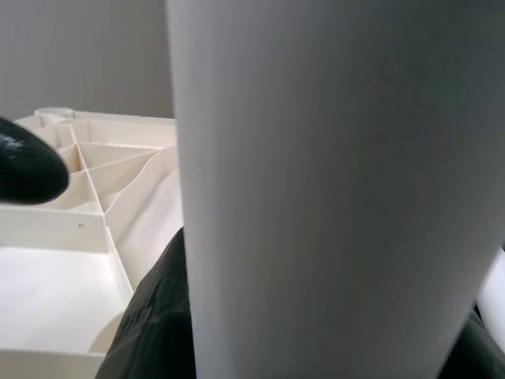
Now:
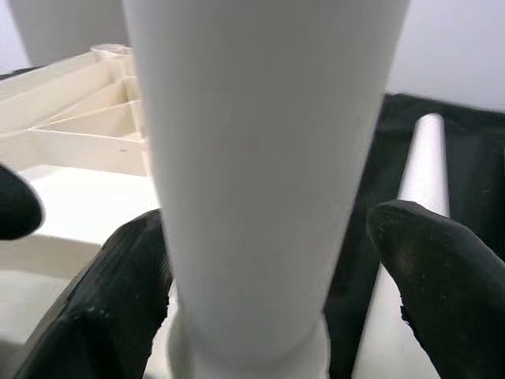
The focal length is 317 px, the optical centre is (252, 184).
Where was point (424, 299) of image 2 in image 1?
on the gripper
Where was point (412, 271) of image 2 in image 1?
on the gripper
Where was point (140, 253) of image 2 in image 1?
on the gripper
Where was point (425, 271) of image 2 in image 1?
on the gripper
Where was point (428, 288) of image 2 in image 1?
on the gripper
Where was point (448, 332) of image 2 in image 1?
out of view
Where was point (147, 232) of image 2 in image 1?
on the gripper
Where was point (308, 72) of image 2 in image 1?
out of view
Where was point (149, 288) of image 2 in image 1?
on the gripper
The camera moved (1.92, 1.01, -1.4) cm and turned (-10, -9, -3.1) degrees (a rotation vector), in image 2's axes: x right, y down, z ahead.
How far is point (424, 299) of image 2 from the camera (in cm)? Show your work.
Same point in image 1: it moves with the camera, so can't triangulate
Depth ≈ 6.9 cm
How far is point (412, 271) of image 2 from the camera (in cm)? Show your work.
Same point in image 1: it moves with the camera, so can't triangulate
Depth ≈ 7.4 cm
